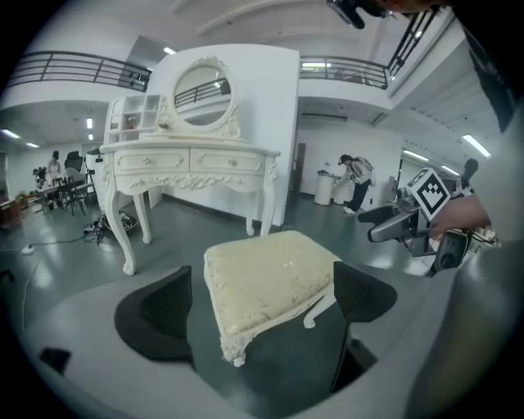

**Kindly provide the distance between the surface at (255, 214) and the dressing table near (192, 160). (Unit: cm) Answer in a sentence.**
The vector from the surface at (255, 214) to the dressing table near (192, 160) has a length of 93 centimetres.

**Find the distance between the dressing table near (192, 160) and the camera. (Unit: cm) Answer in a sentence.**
The camera is separated from the dressing table near (192, 160) by 54 centimetres.

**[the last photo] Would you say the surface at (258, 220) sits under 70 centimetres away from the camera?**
no

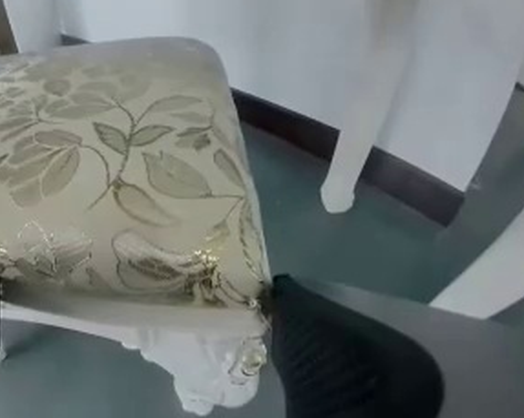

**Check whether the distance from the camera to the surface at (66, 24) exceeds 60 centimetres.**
yes

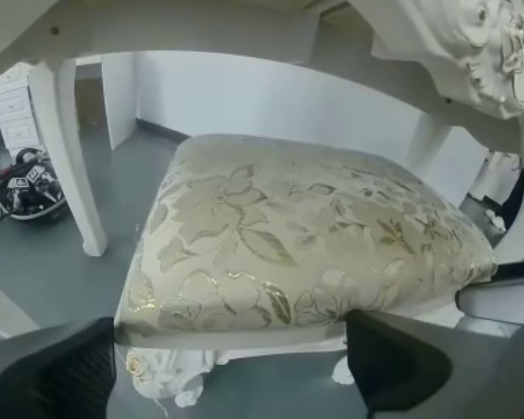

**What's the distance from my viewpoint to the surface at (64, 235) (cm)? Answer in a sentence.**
The depth at the surface at (64, 235) is 54 centimetres.

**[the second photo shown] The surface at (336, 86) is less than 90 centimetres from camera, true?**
yes

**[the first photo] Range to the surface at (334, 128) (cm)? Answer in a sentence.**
The surface at (334, 128) is at a depth of 303 centimetres.

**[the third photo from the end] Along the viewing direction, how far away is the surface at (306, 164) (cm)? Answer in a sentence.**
From the lens, the surface at (306, 164) is about 361 centimetres away.

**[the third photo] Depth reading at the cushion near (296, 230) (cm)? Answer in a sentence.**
Along the camera's viewing axis, the cushion near (296, 230) is 11 centimetres out.

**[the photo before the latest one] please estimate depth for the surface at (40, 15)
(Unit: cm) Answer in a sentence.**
The surface at (40, 15) lies at roughly 106 centimetres from the camera.

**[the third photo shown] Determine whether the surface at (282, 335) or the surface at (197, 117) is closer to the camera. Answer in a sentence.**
Between the surface at (282, 335) and the surface at (197, 117), the one closer to the camera is the surface at (282, 335).

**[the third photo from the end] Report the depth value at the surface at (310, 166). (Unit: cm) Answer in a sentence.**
The surface at (310, 166) appears at a camera distance of 357 centimetres.

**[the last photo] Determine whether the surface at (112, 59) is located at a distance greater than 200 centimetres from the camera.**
no

